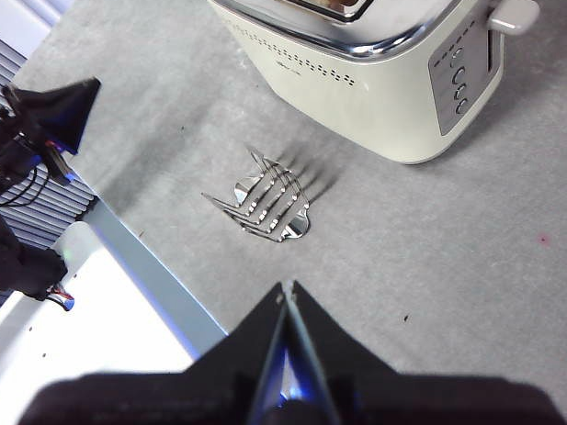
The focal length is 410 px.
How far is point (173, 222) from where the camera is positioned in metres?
0.53

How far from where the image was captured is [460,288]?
0.36 metres

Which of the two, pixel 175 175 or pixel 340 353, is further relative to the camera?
pixel 175 175

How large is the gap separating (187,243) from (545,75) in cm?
42.2

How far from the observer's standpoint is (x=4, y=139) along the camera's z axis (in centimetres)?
43.9

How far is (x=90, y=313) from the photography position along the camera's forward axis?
53.9cm

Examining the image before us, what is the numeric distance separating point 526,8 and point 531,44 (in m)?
0.16

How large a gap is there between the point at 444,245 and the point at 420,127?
0.11m

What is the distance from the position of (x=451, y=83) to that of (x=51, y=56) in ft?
2.59

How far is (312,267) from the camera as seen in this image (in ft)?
1.42

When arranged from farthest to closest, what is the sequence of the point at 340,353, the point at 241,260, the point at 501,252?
1. the point at 241,260
2. the point at 501,252
3. the point at 340,353

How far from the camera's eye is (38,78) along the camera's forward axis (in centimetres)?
80.5

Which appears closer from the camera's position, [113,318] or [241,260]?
[241,260]

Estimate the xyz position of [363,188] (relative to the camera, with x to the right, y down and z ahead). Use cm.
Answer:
(8.5, -2.5, 43.8)

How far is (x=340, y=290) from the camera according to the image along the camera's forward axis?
0.41 m

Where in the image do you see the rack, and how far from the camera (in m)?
(265, 206), 0.483 m

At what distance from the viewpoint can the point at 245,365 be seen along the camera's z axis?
81 mm

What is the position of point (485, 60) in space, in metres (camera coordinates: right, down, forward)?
(0.164, -0.124, 0.336)
